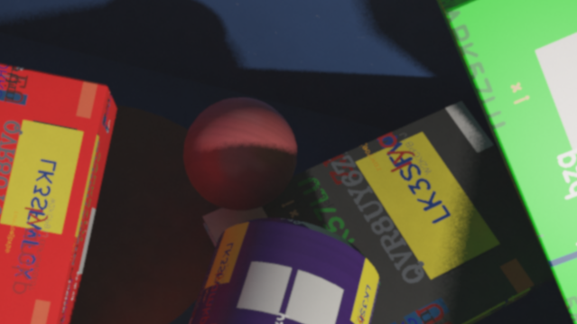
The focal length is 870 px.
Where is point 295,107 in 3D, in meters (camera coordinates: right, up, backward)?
(0.006, 0.043, -0.687)

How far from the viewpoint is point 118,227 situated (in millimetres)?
557

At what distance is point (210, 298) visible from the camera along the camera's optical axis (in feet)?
1.386

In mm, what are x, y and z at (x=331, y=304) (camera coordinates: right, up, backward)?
(21, -68, -413)

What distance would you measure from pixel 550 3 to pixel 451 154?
0.265 metres

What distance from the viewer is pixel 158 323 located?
487mm

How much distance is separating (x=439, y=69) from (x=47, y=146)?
11.47 inches

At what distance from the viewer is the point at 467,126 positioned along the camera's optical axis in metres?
0.569

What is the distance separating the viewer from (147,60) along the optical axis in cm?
68.6

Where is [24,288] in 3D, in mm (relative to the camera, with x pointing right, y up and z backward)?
(-122, -58, -405)

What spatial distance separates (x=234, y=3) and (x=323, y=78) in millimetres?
91

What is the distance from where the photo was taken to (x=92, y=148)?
0.415 metres

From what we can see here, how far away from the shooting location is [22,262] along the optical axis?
406mm

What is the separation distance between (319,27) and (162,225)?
171 millimetres

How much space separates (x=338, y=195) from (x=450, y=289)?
3.49 inches

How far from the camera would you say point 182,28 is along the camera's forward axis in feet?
2.092

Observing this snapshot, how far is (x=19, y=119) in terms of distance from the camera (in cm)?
41.3
